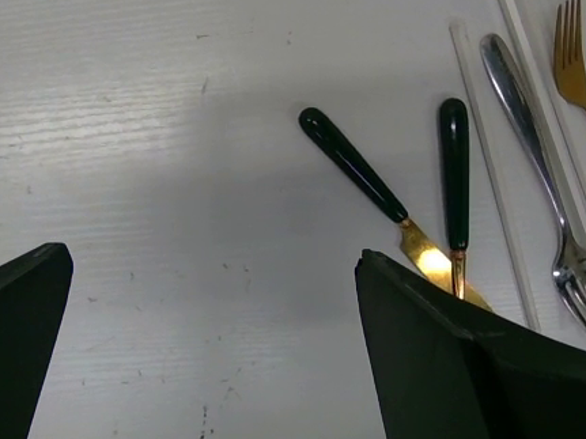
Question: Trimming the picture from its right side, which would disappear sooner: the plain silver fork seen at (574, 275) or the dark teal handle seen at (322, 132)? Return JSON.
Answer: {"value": "the plain silver fork"}

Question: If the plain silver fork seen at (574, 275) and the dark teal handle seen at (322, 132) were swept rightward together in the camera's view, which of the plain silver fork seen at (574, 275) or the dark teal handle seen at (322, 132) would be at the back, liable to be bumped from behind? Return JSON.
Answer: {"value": "the dark teal handle"}

